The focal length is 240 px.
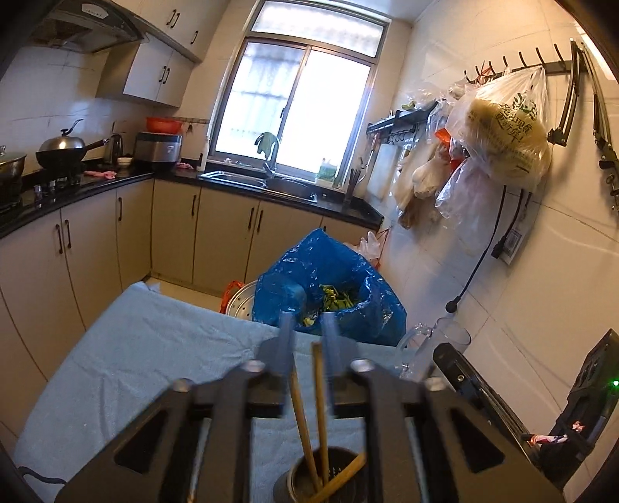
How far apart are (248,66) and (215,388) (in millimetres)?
2230

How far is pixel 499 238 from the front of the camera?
455 millimetres

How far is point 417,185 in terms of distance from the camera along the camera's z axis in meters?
0.766

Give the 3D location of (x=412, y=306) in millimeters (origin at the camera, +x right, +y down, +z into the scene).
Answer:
(391, 183, 821)

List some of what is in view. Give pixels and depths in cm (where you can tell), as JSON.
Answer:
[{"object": "dark holder", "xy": [325, 480]}, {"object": "black counter", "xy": [96, 186]}, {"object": "bright window", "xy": [298, 105]}, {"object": "blue-clothed tabletop", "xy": [135, 348], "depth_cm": 29.2}]

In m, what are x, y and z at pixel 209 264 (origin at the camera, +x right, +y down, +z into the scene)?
(-0.635, 0.045, 1.442)

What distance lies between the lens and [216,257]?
1.418m

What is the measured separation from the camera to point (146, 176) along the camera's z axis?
3.598ft

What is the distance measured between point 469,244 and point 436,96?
0.550 metres

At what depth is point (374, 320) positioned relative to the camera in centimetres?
56.8

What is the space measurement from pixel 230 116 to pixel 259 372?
6.880ft

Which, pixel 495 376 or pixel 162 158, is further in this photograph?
pixel 162 158

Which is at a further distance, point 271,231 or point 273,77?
point 273,77

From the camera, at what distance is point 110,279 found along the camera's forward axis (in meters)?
0.975

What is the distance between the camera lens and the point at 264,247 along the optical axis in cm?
138.9

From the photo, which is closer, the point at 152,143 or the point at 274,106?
the point at 152,143

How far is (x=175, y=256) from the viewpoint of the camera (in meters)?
1.422

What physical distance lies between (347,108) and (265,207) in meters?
1.123
